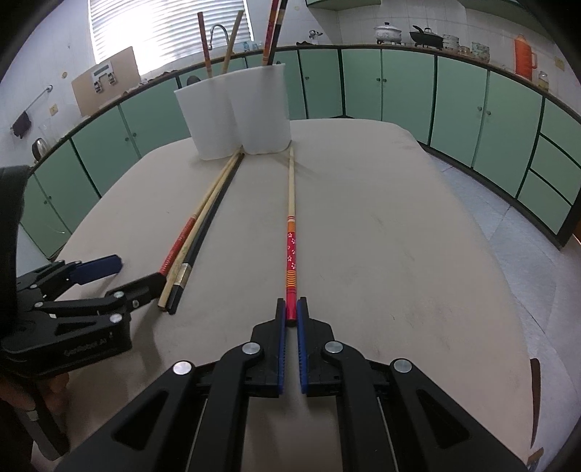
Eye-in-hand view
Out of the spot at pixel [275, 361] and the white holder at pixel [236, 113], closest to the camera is the spot at pixel [275, 361].
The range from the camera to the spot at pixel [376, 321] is 0.114 meters.
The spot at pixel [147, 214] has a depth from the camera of 0.233 meters.
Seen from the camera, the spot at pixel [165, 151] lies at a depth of 0.404 meters.
